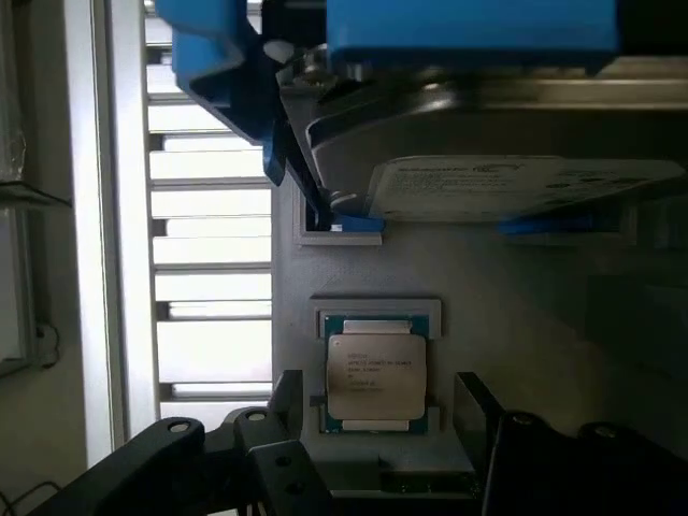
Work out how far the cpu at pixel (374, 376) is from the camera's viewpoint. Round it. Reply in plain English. It's roughly 18 centimeters from the lens.
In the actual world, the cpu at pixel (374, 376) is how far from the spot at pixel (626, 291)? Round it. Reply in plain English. That's roughly 11 centimeters.
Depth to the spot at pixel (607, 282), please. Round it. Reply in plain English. Roughly 18 centimeters.
